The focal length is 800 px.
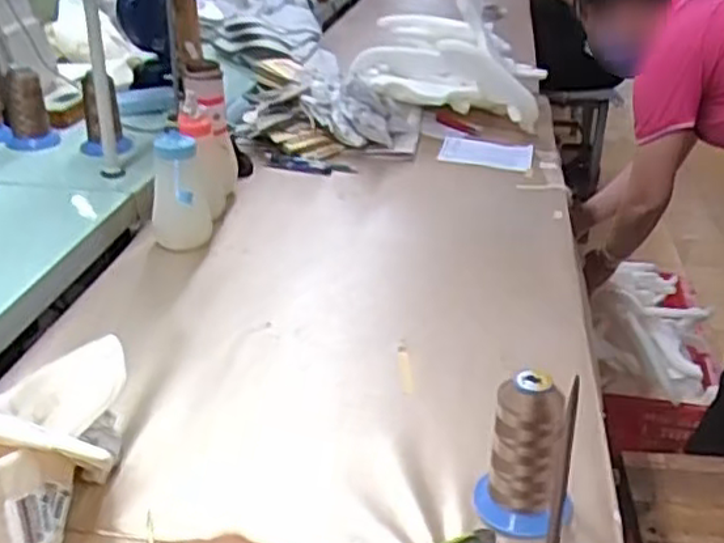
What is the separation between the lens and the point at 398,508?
0.598m

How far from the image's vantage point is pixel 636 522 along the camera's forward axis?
87.0 cm

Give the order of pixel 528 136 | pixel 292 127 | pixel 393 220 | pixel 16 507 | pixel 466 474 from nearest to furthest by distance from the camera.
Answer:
pixel 16 507 < pixel 466 474 < pixel 393 220 < pixel 292 127 < pixel 528 136

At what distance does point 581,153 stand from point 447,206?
172.8 centimetres

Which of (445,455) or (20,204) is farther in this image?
(20,204)

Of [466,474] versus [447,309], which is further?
[447,309]

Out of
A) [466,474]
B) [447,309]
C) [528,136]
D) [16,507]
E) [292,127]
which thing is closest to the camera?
[16,507]

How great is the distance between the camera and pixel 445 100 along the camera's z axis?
1294mm

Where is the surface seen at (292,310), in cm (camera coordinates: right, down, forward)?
(-6.8, 3.9, 81.2)

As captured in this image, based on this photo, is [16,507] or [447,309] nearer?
[16,507]

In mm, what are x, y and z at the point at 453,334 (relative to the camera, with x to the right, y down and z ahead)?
(91, 62, 794)

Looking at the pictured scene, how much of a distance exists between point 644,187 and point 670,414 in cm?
49.5

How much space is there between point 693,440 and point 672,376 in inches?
5.35

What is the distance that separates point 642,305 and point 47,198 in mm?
1180

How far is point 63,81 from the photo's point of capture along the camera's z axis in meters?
1.283

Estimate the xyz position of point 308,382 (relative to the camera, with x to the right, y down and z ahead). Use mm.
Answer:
(-47, 99, 722)

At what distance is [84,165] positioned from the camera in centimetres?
108.7

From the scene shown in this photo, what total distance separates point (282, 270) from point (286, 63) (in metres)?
0.681

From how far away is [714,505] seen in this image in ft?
2.891

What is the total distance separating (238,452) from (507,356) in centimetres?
26.4

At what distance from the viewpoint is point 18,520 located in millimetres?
516

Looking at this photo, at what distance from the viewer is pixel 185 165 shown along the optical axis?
35.26 inches

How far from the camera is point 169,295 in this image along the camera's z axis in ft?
2.814
